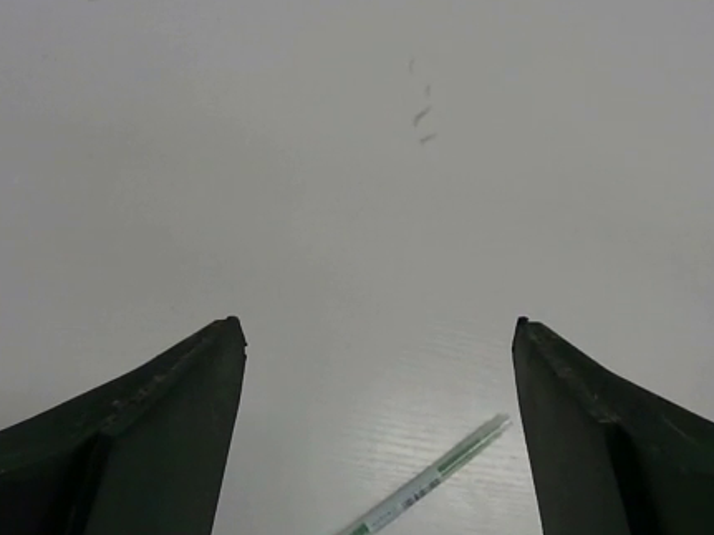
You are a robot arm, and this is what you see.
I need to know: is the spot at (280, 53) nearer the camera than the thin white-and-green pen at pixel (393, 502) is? no
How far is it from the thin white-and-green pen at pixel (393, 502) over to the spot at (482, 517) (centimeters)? Straight line: 5.1cm.
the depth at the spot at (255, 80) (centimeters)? The depth is 41.7cm.
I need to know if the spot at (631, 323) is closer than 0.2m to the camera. no
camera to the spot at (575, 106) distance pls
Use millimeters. 442mm.
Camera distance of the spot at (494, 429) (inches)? Estimated at 14.5in.
